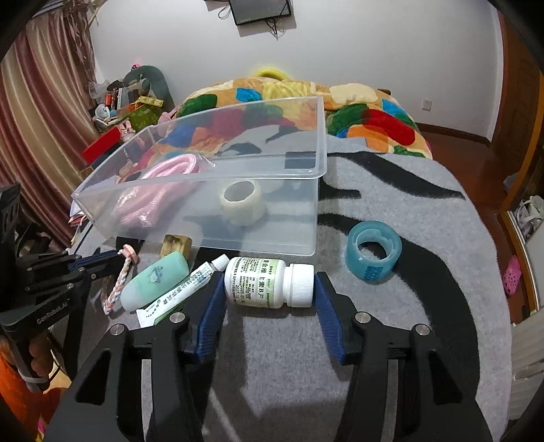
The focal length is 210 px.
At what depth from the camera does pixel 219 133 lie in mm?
249

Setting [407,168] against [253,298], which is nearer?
[253,298]

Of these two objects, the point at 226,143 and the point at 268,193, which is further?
the point at 226,143

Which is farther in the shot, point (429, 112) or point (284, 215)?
point (429, 112)

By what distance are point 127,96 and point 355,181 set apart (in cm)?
195.6

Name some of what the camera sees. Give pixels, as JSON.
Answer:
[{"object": "clear bin", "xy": [258, 235]}]

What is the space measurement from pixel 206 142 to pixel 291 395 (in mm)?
287

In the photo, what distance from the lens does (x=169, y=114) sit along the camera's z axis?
85.7 cm

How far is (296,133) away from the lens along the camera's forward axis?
231 mm

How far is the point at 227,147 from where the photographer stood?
0.867ft

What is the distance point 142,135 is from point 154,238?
0.179 meters

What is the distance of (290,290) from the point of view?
0.358 feet

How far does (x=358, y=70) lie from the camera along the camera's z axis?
3.754ft

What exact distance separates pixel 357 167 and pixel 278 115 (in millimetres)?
107

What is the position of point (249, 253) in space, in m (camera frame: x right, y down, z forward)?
(-0.014, 0.021, 0.158)

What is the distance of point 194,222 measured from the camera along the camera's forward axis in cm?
14.5

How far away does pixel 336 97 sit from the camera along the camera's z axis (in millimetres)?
608

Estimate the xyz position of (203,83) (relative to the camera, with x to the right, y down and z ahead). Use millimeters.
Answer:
(-537, -1187, 1405)
